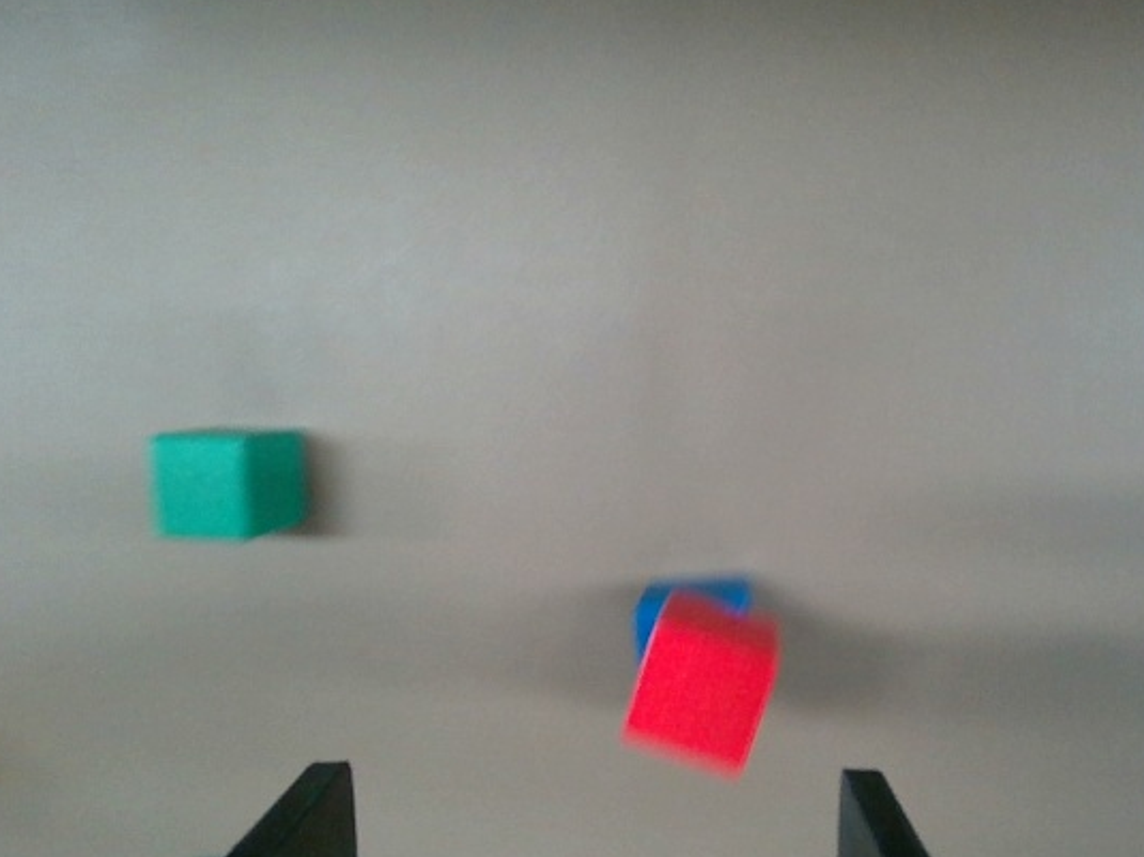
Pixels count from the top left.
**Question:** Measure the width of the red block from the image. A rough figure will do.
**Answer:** 51 mm

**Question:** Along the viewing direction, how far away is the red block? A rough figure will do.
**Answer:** 317 mm

